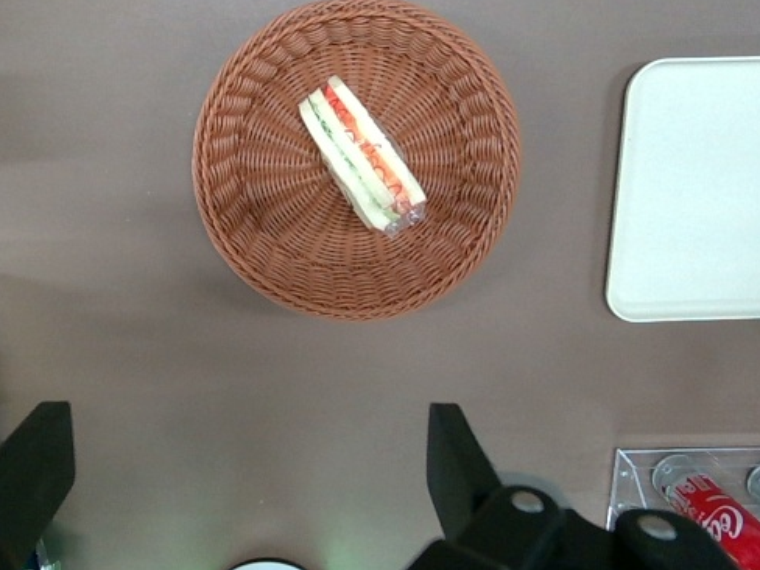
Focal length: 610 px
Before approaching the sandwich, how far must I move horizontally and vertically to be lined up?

right: 6.4 cm; up: 4.7 cm

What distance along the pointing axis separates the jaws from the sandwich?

approx. 34.7 cm

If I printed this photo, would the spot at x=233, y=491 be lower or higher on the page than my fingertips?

lower

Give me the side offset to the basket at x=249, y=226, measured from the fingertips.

left: 3.4 cm

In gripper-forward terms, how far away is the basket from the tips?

approx. 42.7 cm

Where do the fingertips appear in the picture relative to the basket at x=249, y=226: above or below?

below

